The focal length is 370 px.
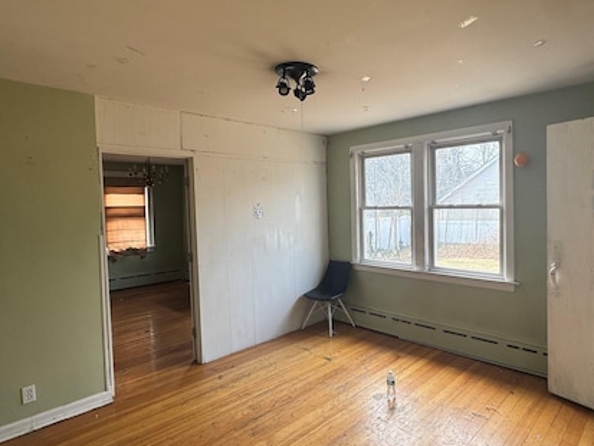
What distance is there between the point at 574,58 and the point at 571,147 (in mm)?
615

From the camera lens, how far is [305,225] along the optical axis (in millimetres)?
4634

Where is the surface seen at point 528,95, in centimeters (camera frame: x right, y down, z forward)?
(199, -109, 294)

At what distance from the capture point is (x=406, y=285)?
400 cm

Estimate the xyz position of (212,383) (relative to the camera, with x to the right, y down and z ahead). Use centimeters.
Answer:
(-71, 140, 334)

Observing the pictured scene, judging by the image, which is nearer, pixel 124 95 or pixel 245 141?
pixel 124 95

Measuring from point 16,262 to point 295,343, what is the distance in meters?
2.61

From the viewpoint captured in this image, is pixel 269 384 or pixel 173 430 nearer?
pixel 173 430

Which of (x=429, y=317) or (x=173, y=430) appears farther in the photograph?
(x=429, y=317)

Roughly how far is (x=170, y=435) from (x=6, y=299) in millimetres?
1454

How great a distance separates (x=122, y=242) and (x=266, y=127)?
14.6 feet

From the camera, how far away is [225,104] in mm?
3328

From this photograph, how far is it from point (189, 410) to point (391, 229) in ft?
8.77

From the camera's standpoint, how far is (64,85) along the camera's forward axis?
287 cm

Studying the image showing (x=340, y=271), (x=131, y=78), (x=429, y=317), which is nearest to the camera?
(x=131, y=78)

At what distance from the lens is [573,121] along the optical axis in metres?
2.44

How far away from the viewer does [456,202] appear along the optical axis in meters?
3.58

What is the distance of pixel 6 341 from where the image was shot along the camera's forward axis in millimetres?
2733

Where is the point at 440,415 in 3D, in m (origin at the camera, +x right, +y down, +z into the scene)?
(1.05, 1.37, 2.58)

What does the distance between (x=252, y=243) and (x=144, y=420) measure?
1.88 metres

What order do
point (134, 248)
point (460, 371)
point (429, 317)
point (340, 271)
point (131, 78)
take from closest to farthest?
1. point (131, 78)
2. point (460, 371)
3. point (429, 317)
4. point (340, 271)
5. point (134, 248)

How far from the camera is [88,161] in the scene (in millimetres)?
3069

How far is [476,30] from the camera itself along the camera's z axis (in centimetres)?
183
